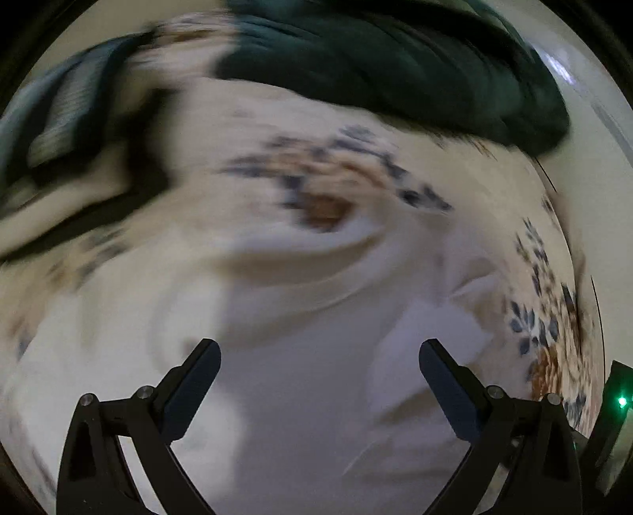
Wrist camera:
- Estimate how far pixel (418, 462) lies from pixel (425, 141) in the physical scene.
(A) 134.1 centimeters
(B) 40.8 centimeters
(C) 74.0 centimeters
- B
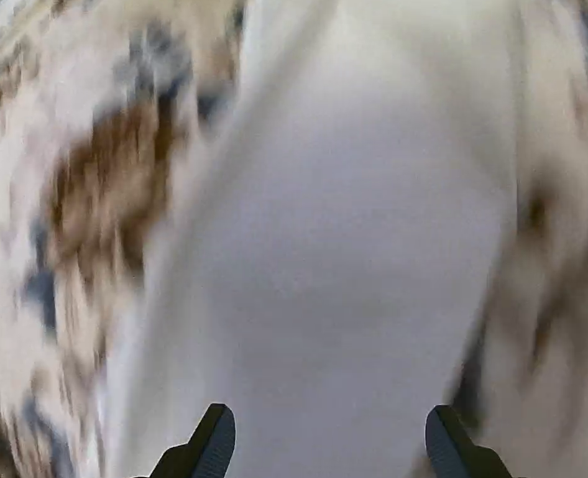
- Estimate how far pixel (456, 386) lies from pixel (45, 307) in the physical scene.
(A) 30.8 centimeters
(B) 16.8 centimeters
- A
